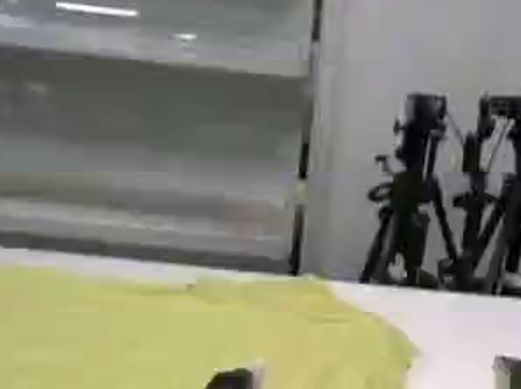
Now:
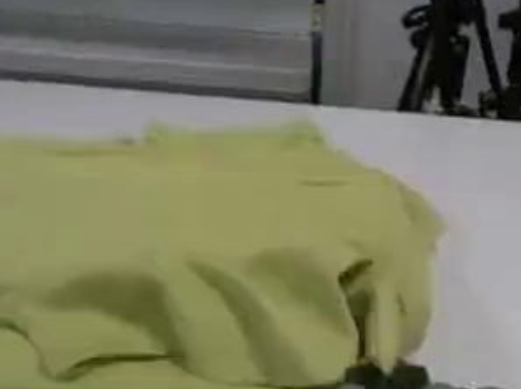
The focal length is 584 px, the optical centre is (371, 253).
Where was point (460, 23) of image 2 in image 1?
[420, 202]
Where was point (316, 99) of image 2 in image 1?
[296, 261]
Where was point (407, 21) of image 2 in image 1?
[373, 196]
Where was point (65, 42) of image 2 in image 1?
[64, 206]
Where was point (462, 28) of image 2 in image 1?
[422, 206]
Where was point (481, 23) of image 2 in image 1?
[438, 202]
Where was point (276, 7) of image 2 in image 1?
[256, 180]
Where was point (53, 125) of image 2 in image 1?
[87, 292]
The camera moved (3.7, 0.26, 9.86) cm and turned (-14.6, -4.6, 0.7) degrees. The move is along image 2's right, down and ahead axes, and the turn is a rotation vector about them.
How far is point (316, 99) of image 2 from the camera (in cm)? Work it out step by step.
Same point in image 1: (296, 261)
Lens distortion: small
Without the rotation = (296, 261) rotated by (14.6, 4.6, -0.7) degrees = (341, 110)
Disparity in x = 341 − 316 = 25 px
Pixels from centre = 341 − 371 = -30 px
Depth = (focal length × move right − pixels from centre × move ahead) ÷ disparity = (584 × 3.7 − (-30) × 9.86) ÷ 25 = (2160.8 − (-295.8)) ÷ 25 = 2456.6 ÷ 25 = 98.3 cm
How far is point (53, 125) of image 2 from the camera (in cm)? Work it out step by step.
Same point in image 1: (87, 292)
Lens distortion: small
Without the rotation = (87, 292) rotated by (14.6, 4.6, -0.7) degrees = (139, 146)
Disparity in x = 139 − 53 = 86 px
Pixels from centre = 139 − 371 = -232 px
Depth = (focal length × move right − pixels from centre × move ahead) ÷ disparity = (584 × 3.7 − (-232) × 9.86) ÷ 86 = (2160.8 − (-2287.52)) ÷ 86 = 4448.32 ÷ 86 = 51.7 cm
